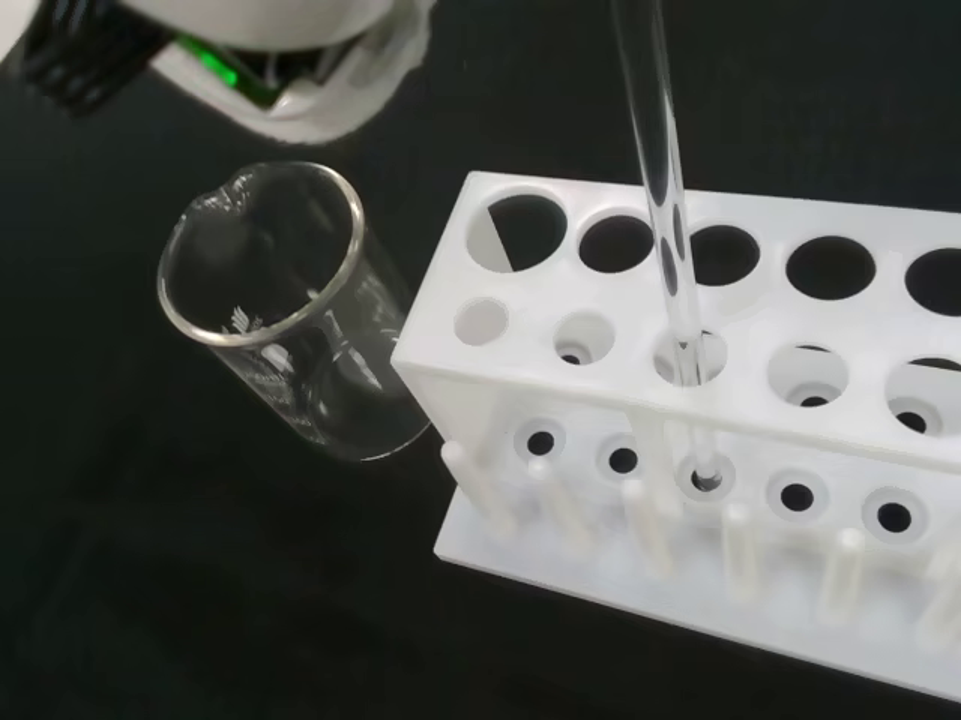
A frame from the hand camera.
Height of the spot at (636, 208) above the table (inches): 3.5
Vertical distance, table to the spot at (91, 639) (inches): 0.0
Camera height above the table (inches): 11.7
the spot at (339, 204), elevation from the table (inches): 3.6
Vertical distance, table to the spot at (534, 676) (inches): 0.0
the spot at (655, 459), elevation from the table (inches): 2.2
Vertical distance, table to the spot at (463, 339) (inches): 3.4
